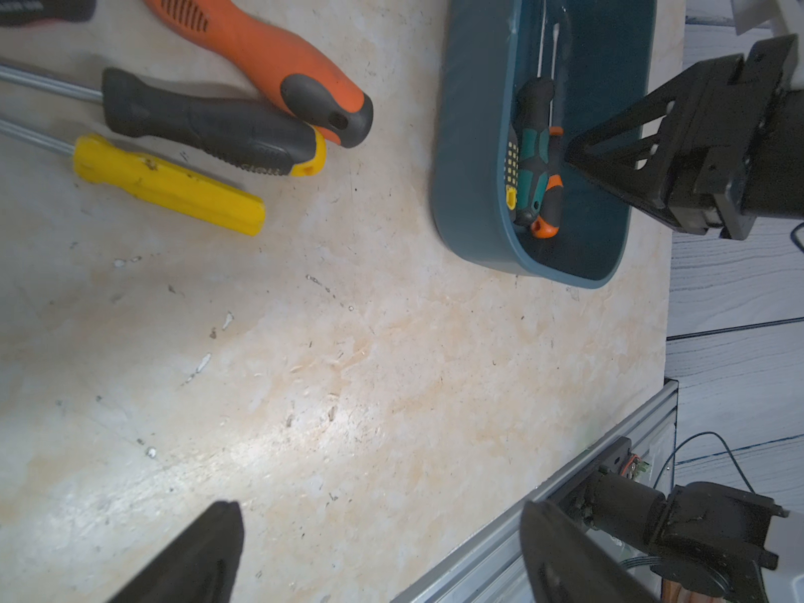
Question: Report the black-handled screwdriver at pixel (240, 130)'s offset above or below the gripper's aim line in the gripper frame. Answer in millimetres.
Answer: 89 mm up

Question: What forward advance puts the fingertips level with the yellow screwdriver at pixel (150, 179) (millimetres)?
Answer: about 76 mm

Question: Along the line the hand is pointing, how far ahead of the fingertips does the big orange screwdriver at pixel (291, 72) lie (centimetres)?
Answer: about 11.2 cm

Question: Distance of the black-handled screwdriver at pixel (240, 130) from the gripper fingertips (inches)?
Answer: about 5.5 in

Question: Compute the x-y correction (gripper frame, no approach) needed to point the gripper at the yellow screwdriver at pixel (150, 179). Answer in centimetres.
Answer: 8.4 cm to the left and 7.4 cm up

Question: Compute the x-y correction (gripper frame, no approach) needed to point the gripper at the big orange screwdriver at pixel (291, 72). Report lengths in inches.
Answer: 1.3 in to the left and 4.3 in up

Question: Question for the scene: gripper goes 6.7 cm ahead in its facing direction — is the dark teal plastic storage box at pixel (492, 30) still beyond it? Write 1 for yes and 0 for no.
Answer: 1

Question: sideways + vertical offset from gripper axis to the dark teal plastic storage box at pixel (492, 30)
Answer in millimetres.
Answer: 66 mm to the right and 135 mm up

